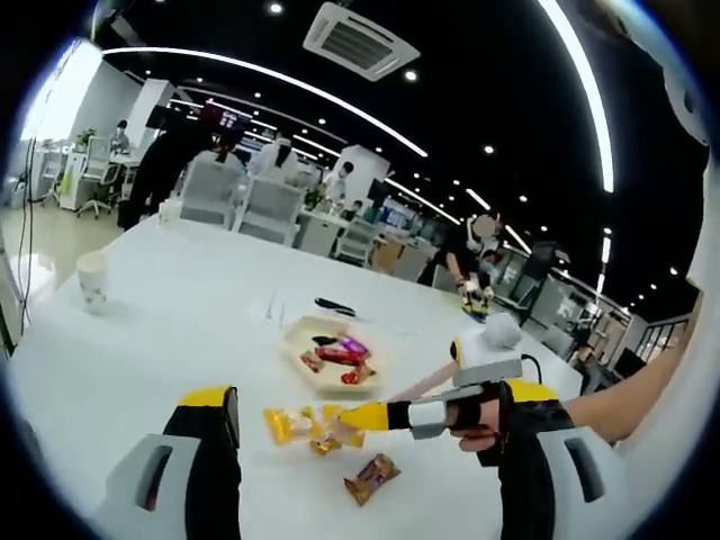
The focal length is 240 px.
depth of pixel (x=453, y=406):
175 mm
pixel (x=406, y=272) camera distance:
4852 mm
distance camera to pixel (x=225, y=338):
351 mm
